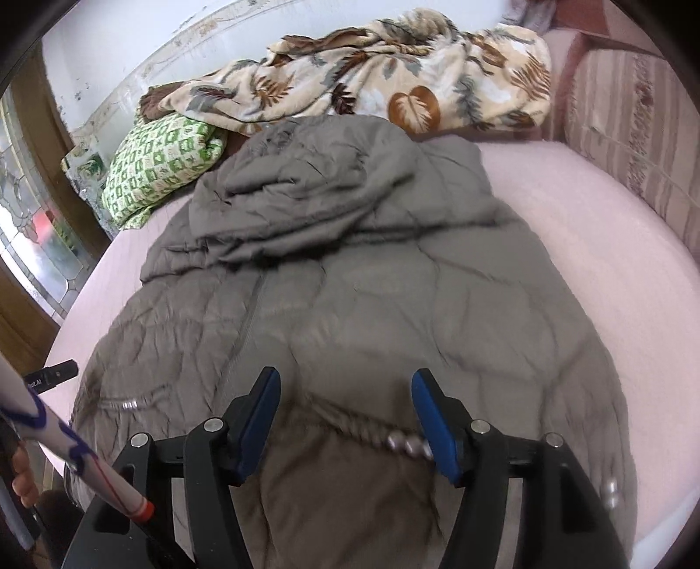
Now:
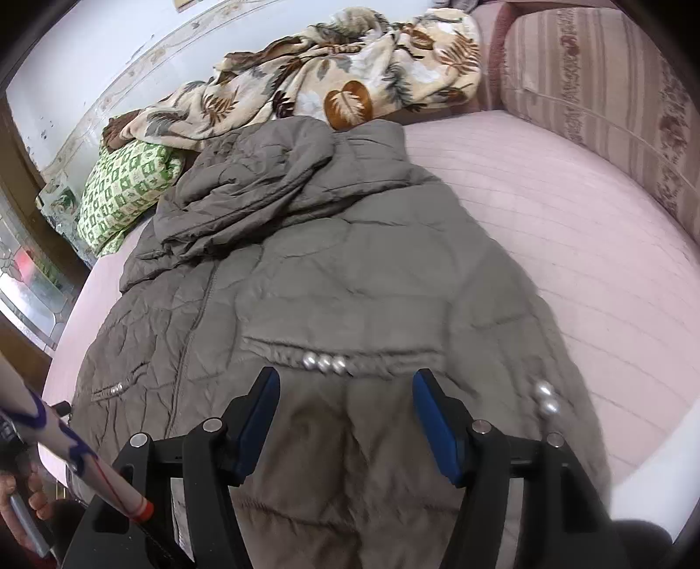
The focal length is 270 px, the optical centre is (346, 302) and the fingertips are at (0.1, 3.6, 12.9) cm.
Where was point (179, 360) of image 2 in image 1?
[214, 396]
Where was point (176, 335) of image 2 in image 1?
[210, 361]
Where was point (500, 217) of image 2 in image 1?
[577, 276]
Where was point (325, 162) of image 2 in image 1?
[406, 179]
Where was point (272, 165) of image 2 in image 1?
[344, 170]
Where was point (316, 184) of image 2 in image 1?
[395, 204]
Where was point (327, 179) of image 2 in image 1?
[409, 200]
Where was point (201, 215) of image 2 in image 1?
[251, 216]
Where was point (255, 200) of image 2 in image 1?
[322, 211]
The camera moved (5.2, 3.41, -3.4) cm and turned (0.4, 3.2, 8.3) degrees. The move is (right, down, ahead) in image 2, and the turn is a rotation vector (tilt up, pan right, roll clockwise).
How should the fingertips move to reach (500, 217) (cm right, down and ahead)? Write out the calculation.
Match in image 1: (577, 276)
Lens distortion: too large to triangulate
Depth by eye ~ 24.2 cm
Right of the camera ~ 16.3 cm
Down from the camera ~ -9.0 cm
Offset = (right, down, depth) - fingertips = (16.3, -9.0, 24.2) - (0.1, 3.6, 12.9) = (16.2, -12.6, 11.3) cm
Would closing now pinch that exact spot? no
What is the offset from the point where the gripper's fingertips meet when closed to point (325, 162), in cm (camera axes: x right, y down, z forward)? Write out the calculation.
Match in image 1: (406, 179)
Lens distortion: too large to triangulate
Depth by eye ~ 27.7 cm
Right of the camera ~ -2.4 cm
Down from the camera ~ -15.9 cm
Offset = (right, down, depth) - fingertips = (-2.4, -15.9, 27.7) - (0.1, 3.6, 12.9) = (-2.5, -19.5, 14.8) cm
Would closing now pinch that exact spot? no
